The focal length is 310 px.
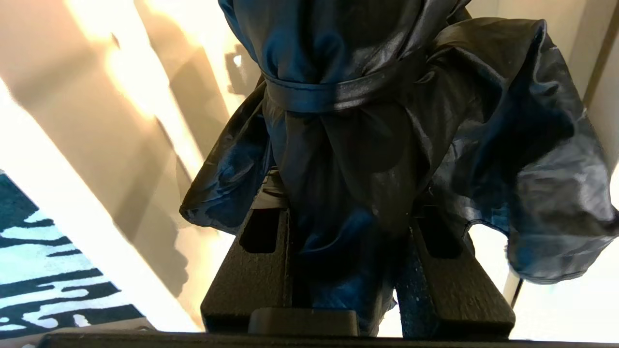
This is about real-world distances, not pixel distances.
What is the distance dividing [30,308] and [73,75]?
3.368 ft

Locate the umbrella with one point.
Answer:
(348, 159)

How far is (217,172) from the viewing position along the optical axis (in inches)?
5.28

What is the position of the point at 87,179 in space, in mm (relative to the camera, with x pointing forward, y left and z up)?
(109, 79, -2)

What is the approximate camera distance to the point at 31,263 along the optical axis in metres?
0.71

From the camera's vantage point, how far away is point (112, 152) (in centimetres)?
12.2

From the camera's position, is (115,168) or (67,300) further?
(67,300)

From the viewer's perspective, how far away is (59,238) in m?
0.68

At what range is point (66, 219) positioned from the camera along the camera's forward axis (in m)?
0.11

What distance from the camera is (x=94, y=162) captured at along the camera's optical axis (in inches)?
4.45

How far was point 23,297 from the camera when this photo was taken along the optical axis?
2.554ft

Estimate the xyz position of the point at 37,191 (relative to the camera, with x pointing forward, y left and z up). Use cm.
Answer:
(10.3, 9.2, -0.5)

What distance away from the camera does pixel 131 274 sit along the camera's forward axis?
134mm

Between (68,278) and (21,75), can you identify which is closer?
(21,75)

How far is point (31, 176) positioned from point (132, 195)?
1.38 inches

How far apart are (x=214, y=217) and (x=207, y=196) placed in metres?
0.01

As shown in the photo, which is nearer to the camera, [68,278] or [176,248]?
[176,248]

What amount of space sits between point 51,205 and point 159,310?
0.07 m
